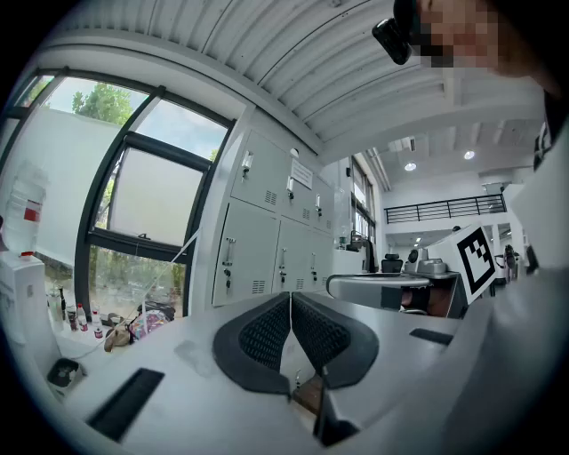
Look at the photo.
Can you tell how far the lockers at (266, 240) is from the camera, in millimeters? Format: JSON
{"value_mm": 646}
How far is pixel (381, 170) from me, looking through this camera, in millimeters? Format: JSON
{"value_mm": 4818}
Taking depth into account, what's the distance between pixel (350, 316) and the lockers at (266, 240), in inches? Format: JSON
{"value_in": 23.6}
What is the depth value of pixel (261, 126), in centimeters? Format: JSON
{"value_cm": 125.3}
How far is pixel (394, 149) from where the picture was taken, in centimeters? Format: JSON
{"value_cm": 384.0}
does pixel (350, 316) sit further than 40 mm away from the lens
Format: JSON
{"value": true}
